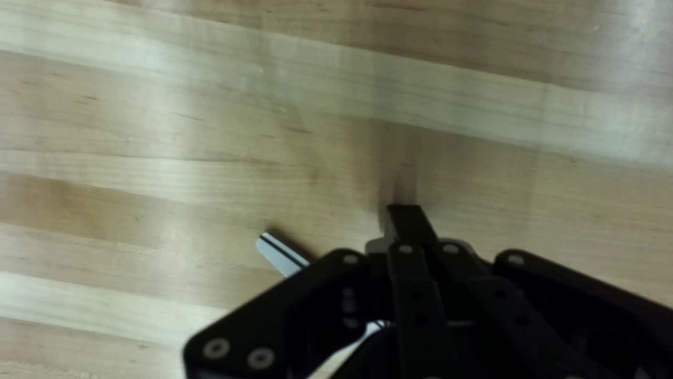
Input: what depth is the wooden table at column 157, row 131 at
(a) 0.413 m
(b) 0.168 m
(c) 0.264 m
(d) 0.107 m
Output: b
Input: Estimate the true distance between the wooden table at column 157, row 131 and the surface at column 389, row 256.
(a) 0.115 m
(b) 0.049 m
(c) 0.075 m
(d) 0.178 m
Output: a
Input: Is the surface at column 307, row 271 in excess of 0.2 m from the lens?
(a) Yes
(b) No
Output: b
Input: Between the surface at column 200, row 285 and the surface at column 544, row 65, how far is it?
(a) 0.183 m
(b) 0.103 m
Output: a
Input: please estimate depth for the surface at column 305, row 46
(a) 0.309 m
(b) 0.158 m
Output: b
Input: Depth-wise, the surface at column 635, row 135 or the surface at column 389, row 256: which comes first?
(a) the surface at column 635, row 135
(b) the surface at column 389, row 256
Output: b
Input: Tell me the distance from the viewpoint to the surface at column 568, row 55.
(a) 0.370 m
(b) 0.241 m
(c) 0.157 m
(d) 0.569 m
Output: c
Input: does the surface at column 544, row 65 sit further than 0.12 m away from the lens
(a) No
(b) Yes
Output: b
